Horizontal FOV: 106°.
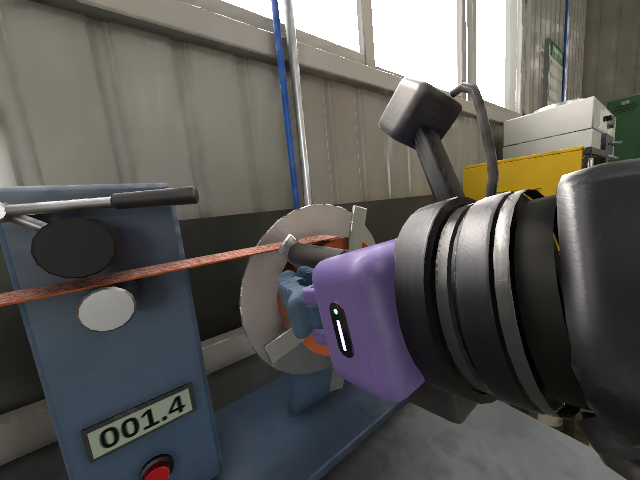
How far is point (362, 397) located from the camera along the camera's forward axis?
0.384 metres

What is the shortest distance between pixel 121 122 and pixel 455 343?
613mm

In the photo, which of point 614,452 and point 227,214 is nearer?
point 614,452

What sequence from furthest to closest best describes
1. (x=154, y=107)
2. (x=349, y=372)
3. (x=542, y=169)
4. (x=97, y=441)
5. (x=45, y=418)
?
(x=542, y=169) → (x=154, y=107) → (x=45, y=418) → (x=97, y=441) → (x=349, y=372)

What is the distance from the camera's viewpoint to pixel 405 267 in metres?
0.073

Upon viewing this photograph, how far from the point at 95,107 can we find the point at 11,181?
0.173 m

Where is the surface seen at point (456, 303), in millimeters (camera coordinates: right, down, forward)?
(35, 16, 62)

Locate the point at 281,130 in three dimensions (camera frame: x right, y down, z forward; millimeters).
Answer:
(-101, -286, 629)

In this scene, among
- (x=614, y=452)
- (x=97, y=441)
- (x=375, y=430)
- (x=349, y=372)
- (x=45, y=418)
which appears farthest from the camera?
(x=45, y=418)

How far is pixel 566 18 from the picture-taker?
1.883 m

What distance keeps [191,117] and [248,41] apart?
0.705 ft

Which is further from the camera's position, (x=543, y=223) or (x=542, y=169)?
(x=542, y=169)

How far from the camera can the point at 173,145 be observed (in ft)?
1.623

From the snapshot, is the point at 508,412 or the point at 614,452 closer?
the point at 614,452

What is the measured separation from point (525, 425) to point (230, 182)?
667mm

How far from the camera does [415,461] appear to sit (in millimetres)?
297

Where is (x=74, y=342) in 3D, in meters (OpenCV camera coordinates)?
(-0.212, 0.088, 0.208)

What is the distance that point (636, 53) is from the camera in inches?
89.86

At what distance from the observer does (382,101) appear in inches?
33.29

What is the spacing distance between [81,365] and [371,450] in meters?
0.338

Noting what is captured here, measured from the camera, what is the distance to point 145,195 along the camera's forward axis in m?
0.183

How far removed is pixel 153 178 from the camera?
479mm

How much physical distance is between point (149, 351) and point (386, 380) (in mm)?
262
